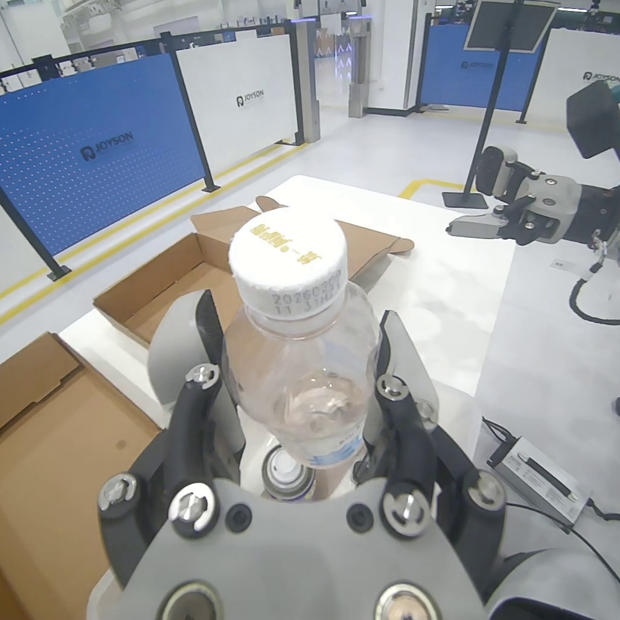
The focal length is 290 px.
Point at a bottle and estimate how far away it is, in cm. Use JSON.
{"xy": [300, 344], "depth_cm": 10.0}
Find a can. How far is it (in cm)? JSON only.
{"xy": [290, 481], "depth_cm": 22.2}
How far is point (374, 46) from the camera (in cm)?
343.2
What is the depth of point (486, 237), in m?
0.294
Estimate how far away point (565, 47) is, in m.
2.673
